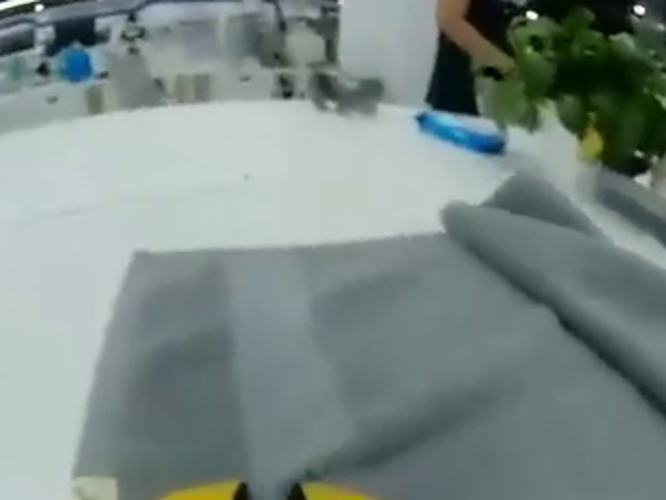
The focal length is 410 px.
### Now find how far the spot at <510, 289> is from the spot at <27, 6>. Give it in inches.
Approx. 220.6 inches.

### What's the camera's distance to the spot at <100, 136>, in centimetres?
Approx. 57.4 centimetres.

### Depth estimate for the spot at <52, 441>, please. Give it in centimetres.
Approx. 11.2 centimetres.

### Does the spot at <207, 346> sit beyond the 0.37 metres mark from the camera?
Nope.

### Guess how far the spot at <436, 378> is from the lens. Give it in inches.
Approx. 6.5 inches.

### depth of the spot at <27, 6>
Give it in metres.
Approx. 3.202 metres.

